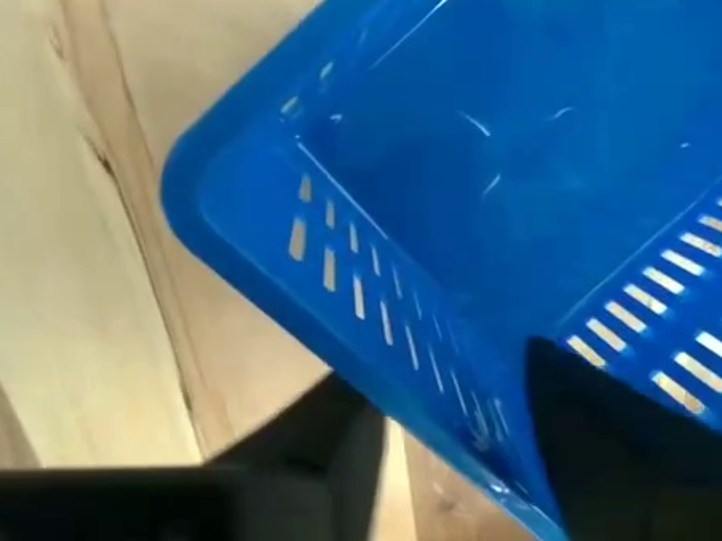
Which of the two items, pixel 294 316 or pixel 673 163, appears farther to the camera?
pixel 673 163

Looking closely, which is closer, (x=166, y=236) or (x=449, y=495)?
(x=166, y=236)

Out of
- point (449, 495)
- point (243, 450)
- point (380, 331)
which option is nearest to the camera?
point (243, 450)

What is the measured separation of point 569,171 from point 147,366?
4.51 inches

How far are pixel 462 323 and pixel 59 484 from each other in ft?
0.345

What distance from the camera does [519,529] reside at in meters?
0.175

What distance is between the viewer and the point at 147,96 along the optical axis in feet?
0.360

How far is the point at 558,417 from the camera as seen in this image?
0.274 ft

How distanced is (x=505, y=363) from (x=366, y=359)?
7.9 cm

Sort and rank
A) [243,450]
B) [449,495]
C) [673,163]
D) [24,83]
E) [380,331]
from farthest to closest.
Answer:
1. [449,495]
2. [673,163]
3. [24,83]
4. [380,331]
5. [243,450]

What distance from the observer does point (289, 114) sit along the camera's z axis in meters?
0.110

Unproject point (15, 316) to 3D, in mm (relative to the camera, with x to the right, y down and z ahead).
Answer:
(-75, 10, 121)

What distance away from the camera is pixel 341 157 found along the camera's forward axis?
11.6cm

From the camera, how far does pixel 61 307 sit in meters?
0.122

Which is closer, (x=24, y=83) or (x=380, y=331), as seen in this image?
(x=380, y=331)

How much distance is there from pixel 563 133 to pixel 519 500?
8.5cm

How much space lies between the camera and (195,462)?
14.3 centimetres

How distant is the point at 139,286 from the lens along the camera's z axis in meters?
0.124

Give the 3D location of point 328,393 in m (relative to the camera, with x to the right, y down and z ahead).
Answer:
(-0.005, 0.018, 0.078)

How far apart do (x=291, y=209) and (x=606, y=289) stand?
9.6 centimetres

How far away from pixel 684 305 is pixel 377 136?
86 mm

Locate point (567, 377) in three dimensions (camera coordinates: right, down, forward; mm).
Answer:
(34, 18, 82)

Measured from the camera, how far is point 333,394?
0.077 m
